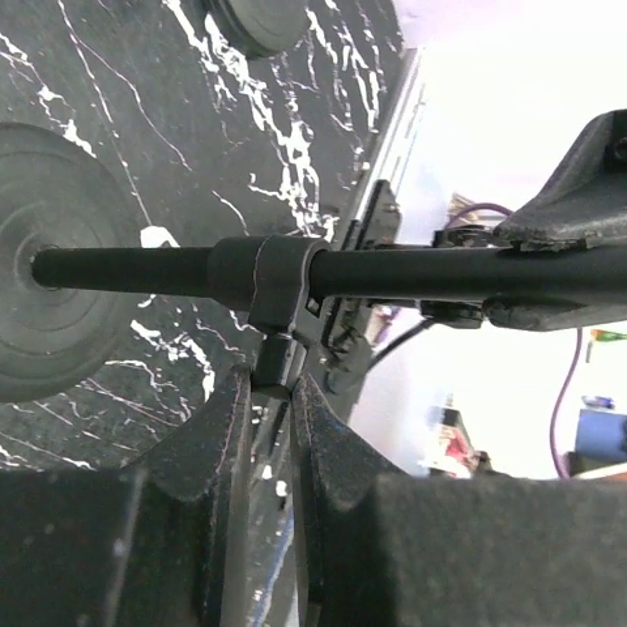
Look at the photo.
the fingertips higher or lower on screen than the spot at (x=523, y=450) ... higher
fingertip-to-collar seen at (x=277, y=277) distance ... 3.5 centimeters
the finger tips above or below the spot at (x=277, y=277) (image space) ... below
